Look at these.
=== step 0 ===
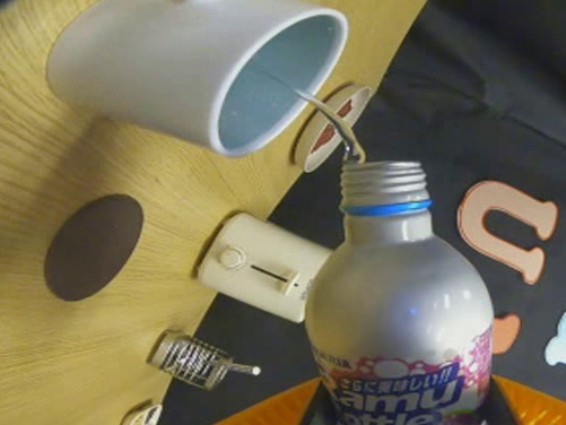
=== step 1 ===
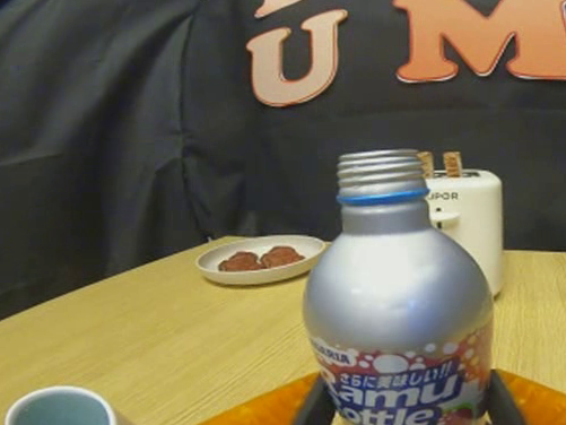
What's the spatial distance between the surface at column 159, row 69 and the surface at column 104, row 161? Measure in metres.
about 0.315 metres

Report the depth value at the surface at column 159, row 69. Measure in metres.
about 0.933 metres

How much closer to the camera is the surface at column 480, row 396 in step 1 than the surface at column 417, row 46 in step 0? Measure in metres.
0.680 metres

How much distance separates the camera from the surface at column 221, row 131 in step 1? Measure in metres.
about 0.915 metres

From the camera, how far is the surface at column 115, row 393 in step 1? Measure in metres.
about 0.284 metres

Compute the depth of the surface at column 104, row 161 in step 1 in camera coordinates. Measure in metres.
about 0.881 metres

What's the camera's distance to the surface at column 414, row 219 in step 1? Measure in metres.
about 0.107 metres

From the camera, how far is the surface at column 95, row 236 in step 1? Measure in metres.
about 0.881 metres

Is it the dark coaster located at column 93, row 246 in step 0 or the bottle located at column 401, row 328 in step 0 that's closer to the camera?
the bottle

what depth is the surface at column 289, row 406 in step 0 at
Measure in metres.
about 0.114 metres

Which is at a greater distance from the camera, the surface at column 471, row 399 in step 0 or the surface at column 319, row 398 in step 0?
the surface at column 319, row 398 in step 0

